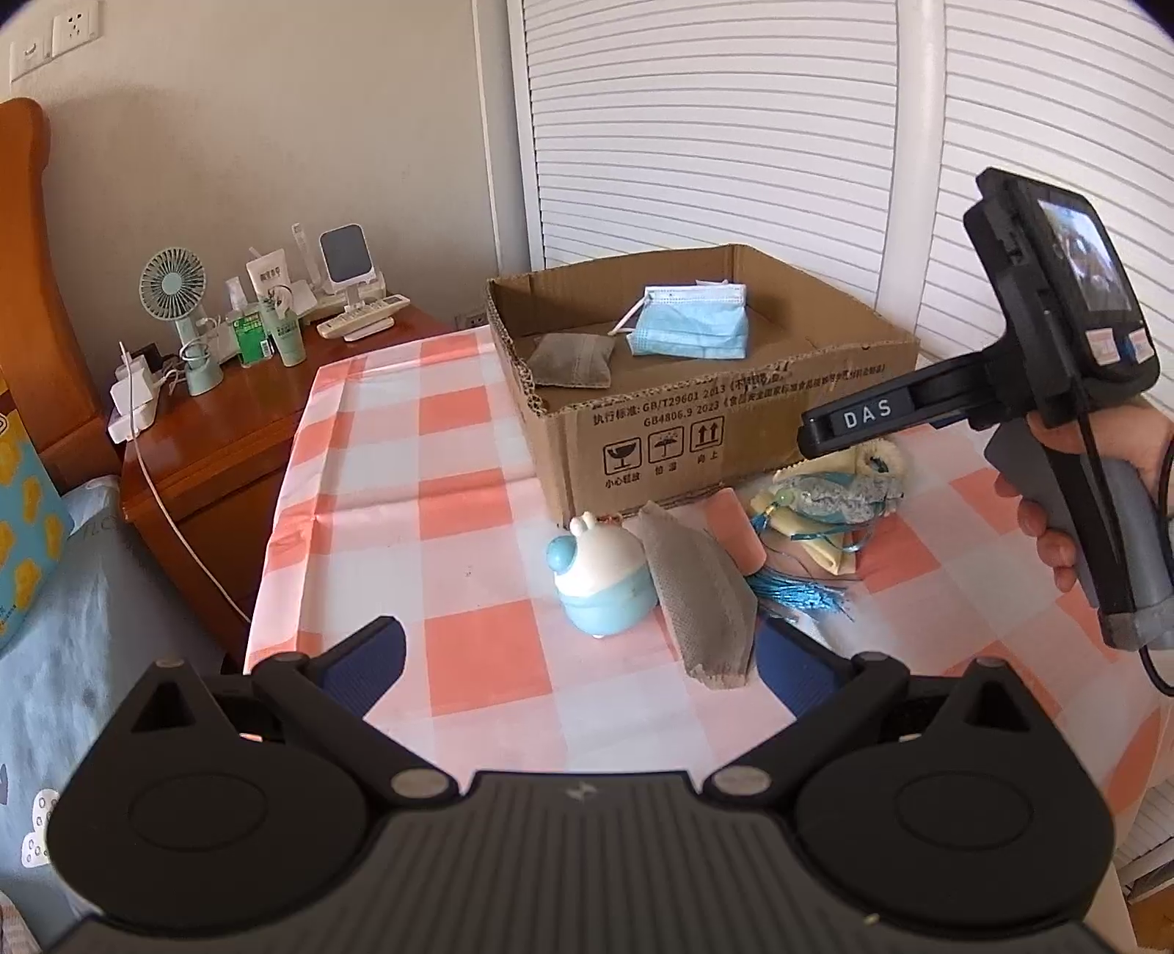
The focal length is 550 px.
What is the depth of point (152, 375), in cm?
63.0
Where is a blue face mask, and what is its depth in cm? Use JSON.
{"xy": [682, 319], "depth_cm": 40.4}
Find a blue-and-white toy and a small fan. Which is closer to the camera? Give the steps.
Blue-and-white toy: pixel (605, 588), depth ≈ 22.4 cm
Small fan: pixel (173, 282), depth ≈ 54.3 cm
Compare the depths: 22.4 < 54.3
Answer: blue-and-white toy
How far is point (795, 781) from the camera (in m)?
0.06
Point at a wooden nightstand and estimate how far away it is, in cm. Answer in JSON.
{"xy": [218, 448], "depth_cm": 50.7}
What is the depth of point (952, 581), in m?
0.25
